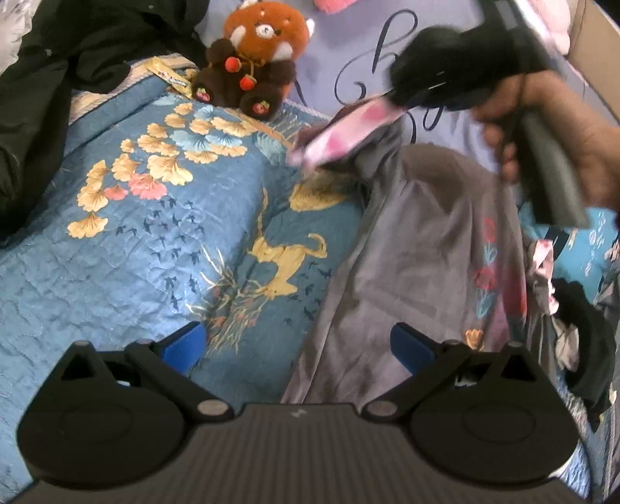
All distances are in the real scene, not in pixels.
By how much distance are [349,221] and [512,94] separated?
0.263 m

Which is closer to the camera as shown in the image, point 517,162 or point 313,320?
point 517,162

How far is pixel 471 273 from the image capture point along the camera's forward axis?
11.75 inches

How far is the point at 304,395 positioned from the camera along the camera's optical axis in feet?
0.688

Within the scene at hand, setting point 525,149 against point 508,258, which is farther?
point 508,258

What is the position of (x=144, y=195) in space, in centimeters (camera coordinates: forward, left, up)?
(29.5, 17.3, 6.9)

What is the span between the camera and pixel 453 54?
13.4 centimetres

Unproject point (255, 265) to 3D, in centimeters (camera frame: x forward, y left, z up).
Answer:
(35.1, 5.1, -0.9)

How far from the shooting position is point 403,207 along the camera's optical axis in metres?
0.305

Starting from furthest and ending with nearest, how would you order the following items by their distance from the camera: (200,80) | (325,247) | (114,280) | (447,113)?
1. (447,113)
2. (200,80)
3. (325,247)
4. (114,280)

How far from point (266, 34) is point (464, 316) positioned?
48.9 cm

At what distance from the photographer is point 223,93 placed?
0.427 m

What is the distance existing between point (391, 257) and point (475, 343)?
140 millimetres

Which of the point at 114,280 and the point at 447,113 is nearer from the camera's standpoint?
the point at 114,280

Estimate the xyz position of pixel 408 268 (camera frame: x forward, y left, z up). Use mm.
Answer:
(280, -108, -10)

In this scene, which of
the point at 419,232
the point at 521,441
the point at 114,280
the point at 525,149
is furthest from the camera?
the point at 419,232

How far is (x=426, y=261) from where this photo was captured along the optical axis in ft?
0.944

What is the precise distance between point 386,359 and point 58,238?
334mm

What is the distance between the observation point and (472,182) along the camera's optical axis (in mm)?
341

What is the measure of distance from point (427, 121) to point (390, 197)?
354 millimetres

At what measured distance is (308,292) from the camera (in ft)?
0.980

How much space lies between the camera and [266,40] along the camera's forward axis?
384 millimetres

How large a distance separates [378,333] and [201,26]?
2.398 ft
